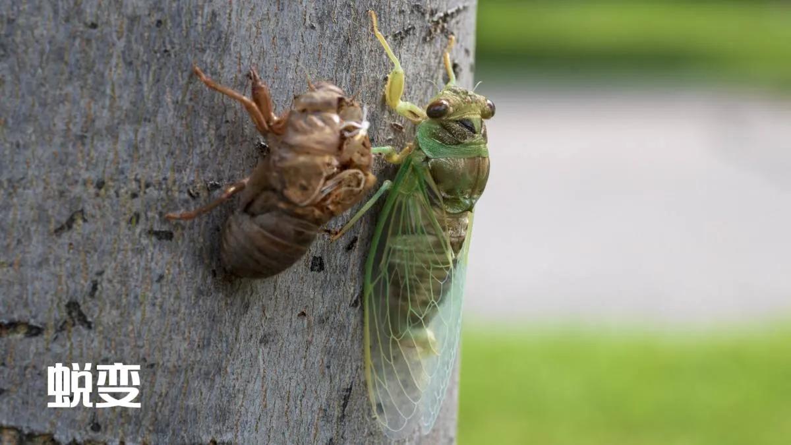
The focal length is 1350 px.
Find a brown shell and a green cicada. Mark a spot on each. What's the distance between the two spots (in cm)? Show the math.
Brown shell: at (300, 183), depth: about 16.1 cm
Green cicada: at (420, 252), depth: about 20.4 cm
Offset across the image: about 1.8 cm
Depth offset = 20.4 - 16.1 = 4.3 cm
Total distance = sqrt(offset across the image^2 + depth offset^2) = sqrt(1.8^2 + 4.3^2) = 4.7 cm
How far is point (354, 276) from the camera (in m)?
0.175
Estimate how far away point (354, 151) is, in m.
0.166
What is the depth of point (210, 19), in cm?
15.6
